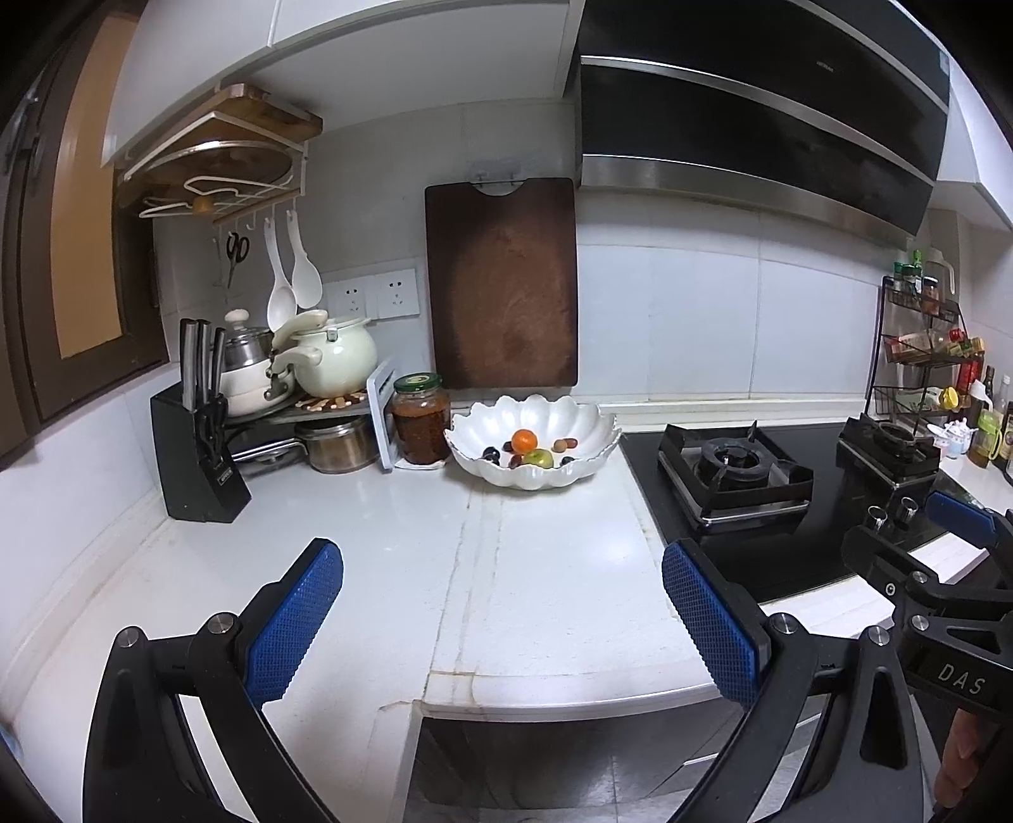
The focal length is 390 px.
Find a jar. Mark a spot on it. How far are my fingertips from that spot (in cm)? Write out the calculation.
Where the fingertips would meet: pixel (501, 531), depth: about 13.1 cm
Jar: pixel (421, 418), depth: about 63.2 cm
Ahead = object depth - fingertip depth = 63.2 - 13.1 = 50.1 cm
Right of the fingertips: about -13.1 cm
Down from the fingertips: about -5.3 cm
Distance = sqrt(ahead^2 + right^2 + down^2) = sqrt(50.1^2 + (-13.1)^2 + (-5.3)^2) = 52.1 cm
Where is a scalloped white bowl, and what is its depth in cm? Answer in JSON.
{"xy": [589, 431], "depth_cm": 69.0}
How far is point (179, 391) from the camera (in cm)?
46.0
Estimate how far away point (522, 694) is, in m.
0.279
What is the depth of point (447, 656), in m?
0.321
